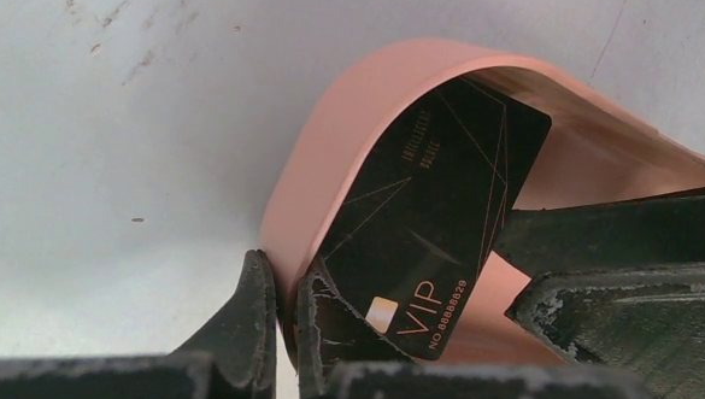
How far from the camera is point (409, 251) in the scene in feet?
0.532

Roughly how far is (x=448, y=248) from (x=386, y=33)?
0.243ft

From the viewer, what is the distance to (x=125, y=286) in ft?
0.464

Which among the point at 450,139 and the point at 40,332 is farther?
the point at 450,139

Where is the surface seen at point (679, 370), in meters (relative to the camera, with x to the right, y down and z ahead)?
(0.066, 0.035, 0.112)

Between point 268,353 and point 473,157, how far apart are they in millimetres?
103

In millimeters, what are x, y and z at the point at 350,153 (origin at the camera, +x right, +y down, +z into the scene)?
(-1, -10, 115)

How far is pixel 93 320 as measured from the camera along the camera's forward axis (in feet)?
0.453

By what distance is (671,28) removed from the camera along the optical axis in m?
0.262

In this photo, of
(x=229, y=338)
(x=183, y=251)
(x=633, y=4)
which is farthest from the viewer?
(x=633, y=4)

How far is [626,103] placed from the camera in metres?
0.253

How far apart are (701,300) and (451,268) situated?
7.1 centimetres

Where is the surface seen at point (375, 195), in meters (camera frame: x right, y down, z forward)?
(0.006, -0.001, 0.155)

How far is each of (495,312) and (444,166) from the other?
68 millimetres

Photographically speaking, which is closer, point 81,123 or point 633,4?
point 81,123

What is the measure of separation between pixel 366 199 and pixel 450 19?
0.259ft

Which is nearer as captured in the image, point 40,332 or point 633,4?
point 40,332

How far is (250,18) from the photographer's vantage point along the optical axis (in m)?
0.149

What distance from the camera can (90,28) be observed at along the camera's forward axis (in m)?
0.127

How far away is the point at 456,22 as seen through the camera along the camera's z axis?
0.627 ft

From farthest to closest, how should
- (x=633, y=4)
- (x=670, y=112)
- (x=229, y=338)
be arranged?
(x=670, y=112) > (x=633, y=4) > (x=229, y=338)

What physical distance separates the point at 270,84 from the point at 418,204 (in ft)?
0.190

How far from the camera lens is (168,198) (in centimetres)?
14.4
